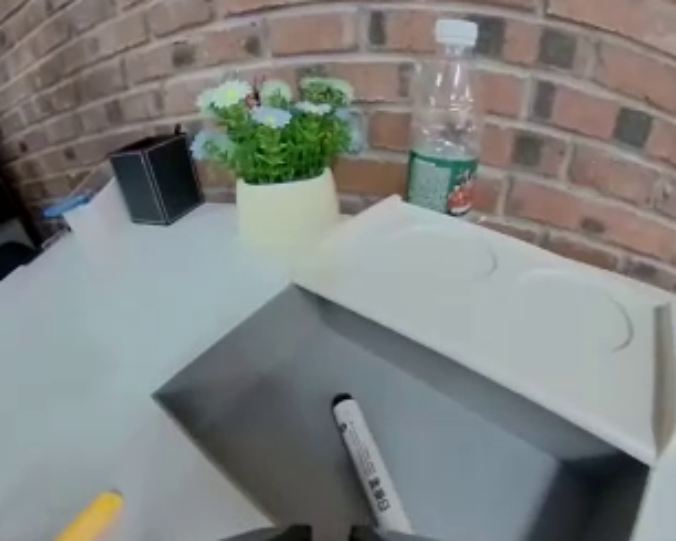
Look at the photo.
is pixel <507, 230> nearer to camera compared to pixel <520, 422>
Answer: no
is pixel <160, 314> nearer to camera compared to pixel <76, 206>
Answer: yes
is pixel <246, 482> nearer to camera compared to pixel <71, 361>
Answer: yes
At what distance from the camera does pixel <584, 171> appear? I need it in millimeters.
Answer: ~351 mm
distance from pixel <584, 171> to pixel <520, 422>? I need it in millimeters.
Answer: ~330 mm
